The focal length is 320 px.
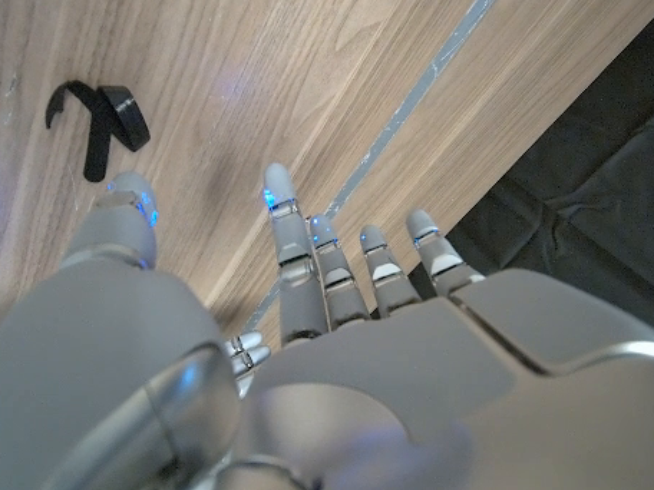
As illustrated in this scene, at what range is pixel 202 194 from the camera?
25.8cm

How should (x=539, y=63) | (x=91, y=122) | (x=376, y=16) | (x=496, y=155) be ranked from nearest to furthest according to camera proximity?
(x=91, y=122) → (x=376, y=16) → (x=539, y=63) → (x=496, y=155)

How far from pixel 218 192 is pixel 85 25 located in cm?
12.8

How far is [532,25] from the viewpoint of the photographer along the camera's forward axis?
323mm

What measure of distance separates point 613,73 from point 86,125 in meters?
0.609

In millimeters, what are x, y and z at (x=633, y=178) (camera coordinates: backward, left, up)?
(-430, -380, 76)

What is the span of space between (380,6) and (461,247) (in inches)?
16.16

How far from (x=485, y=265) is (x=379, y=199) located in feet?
0.836

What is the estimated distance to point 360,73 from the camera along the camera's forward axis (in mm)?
262

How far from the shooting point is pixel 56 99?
0.170m

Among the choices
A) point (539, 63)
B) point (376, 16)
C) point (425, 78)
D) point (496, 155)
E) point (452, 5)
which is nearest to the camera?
point (376, 16)

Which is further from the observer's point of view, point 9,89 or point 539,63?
point 539,63

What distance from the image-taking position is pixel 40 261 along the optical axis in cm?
22.4

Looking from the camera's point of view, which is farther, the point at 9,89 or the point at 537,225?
the point at 537,225

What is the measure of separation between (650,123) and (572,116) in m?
0.080

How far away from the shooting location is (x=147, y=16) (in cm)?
17.0

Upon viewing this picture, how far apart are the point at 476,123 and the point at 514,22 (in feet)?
0.307

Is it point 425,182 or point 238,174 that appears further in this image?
point 425,182

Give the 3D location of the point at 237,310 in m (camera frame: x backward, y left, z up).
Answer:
(-0.387, 0.112, -0.074)

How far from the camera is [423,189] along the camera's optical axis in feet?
1.357

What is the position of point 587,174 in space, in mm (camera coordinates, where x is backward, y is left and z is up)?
(-461, -350, 88)

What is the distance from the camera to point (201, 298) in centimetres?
34.1

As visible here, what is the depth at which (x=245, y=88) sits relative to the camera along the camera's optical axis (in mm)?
222
